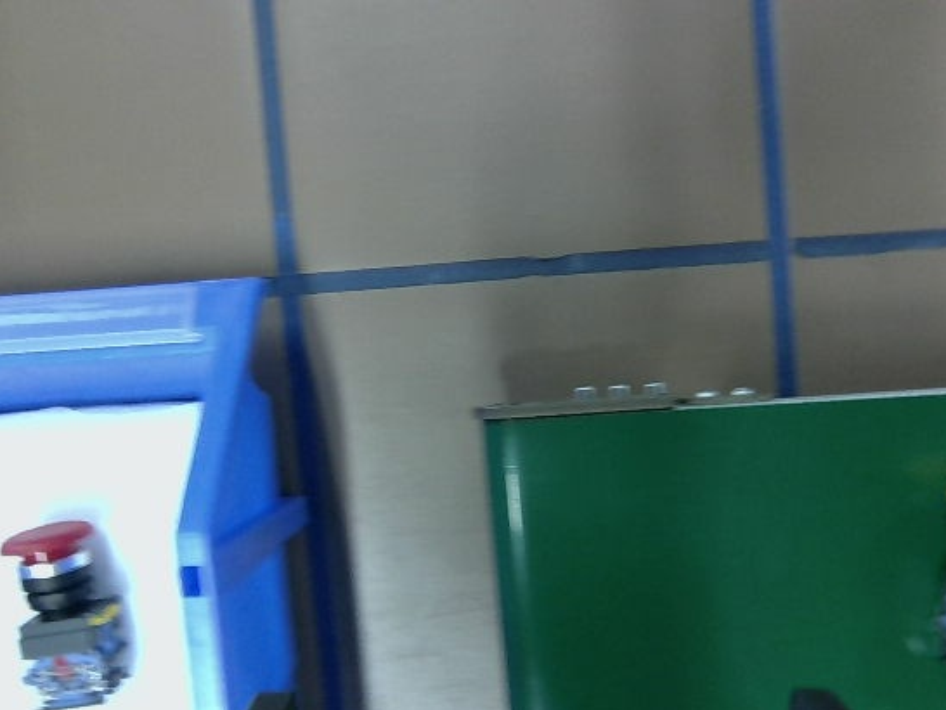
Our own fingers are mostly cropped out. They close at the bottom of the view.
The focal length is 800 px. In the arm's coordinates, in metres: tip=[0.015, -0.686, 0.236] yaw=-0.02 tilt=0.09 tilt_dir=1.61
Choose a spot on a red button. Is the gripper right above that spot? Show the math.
Red button: at (45, 544)
Going straight down, the gripper lands at: (524, 547)
Offset right in the image ≈ -0.202 m
Offset up in the image ≈ 0.004 m
Image right, in the arm's axes = (cos(yaw), sin(yaw)) = (cos(-0.02), sin(-0.02)) = (1.000, -0.020)
Image up, in the arm's axes = (-sin(yaw), cos(yaw)) = (0.020, 1.000)
Move = offset right × image right + offset up × image up = -0.202 × (1.000, -0.020) + 0.004 × (0.020, 1.000) = (-0.202, 0.008) m
Goal = tip + move = (0.015, -0.686) + (-0.202, 0.008) = (-0.187, -0.678) m
Length of the move = √((-0.202)² + 0.008²) = 0.202 m
Lined up (within 0.02 m)? 0.202 ≥ 0.02, so no
